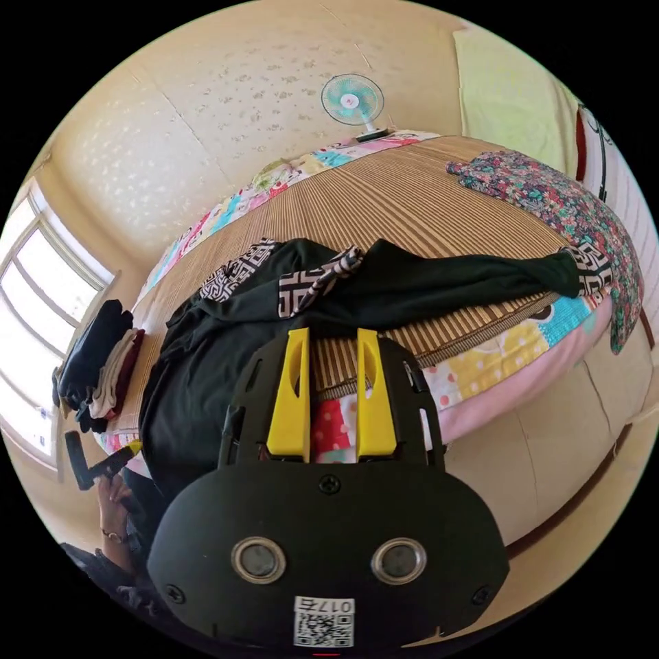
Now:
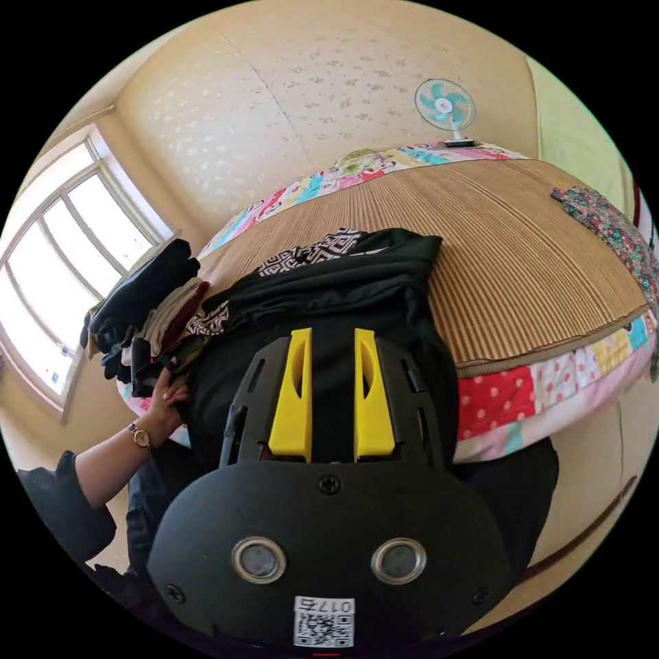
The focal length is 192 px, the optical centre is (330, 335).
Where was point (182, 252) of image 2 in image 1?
[115, 308]
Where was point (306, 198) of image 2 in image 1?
[222, 224]
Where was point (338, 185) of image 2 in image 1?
[249, 206]
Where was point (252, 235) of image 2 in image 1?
[175, 274]
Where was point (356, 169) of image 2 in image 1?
[268, 184]
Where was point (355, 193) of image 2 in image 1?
[255, 217]
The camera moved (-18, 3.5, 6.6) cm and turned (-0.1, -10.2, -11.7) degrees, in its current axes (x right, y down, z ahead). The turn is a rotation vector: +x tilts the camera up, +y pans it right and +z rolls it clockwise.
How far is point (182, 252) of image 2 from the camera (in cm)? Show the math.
Same point in image 1: (115, 308)
Lens distortion: too large to triangulate
Depth by eye ≈ 49.9 cm
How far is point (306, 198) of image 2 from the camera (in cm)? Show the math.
Same point in image 1: (222, 224)
Lens distortion: too large to triangulate
Depth by eye ≈ 86.0 cm
